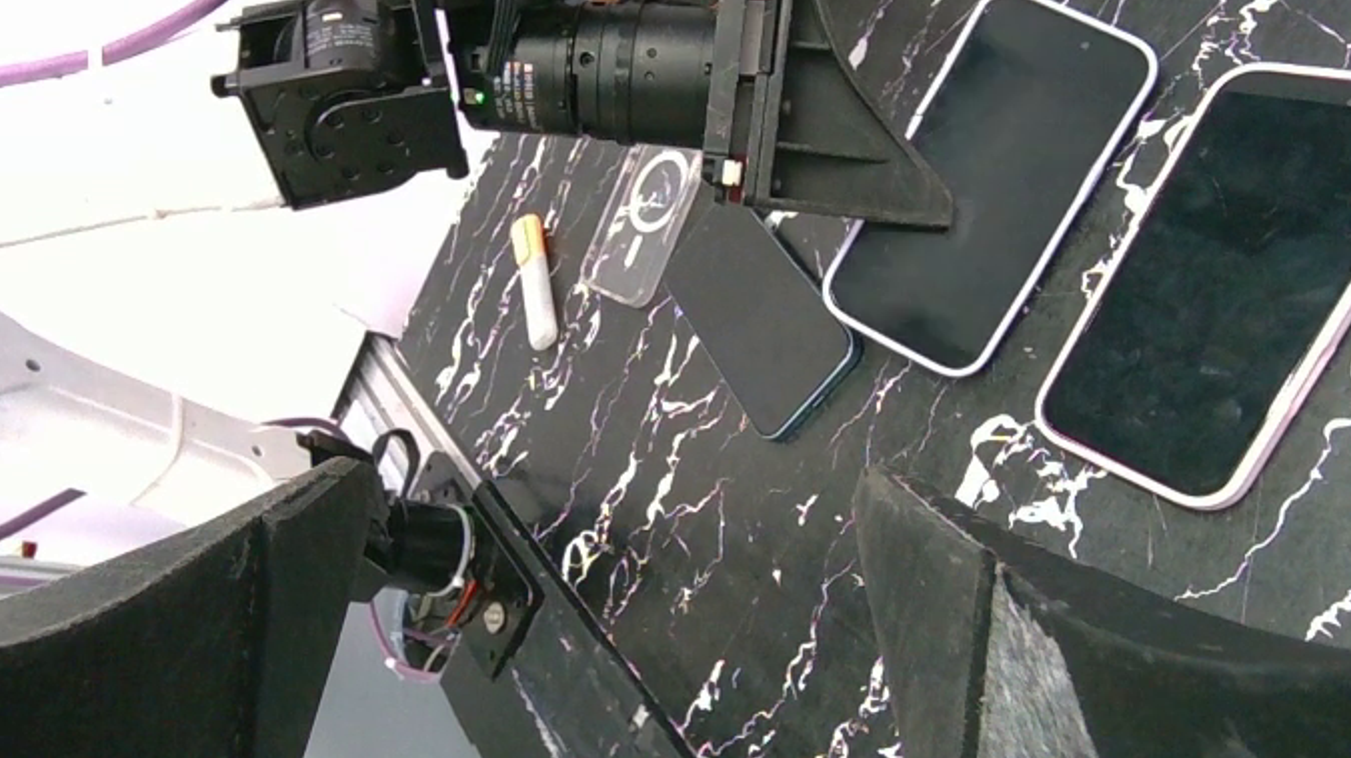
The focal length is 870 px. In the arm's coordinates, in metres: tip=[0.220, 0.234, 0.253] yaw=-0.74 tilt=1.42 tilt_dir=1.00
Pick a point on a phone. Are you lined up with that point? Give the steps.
Phone: pixel (1315, 153)
Spot straight below the gripper: (1140, 636)
Gap right in the picture ≈ 0.098 m
Gap up in the picture ≈ 0.141 m
Picture right, in the arm's axes = (cos(yaw), sin(yaw)) = (cos(-0.74), sin(-0.74)) = (0.738, -0.674)
Picture up, in the arm's axes = (-sin(yaw), cos(yaw)) = (0.674, 0.738)
Move = gap right × picture right + gap up × picture up = 0.098 × (0.738, -0.674) + 0.141 × (0.674, 0.738) = (0.167, 0.038) m
Goal = tip + move = (0.220, 0.234) + (0.167, 0.038) = (0.387, 0.272) m
Distance to move = √(0.167² + 0.038²) = 0.171 m
Lined up (within 0.02 m)? 0.171 ≥ 0.02, so no
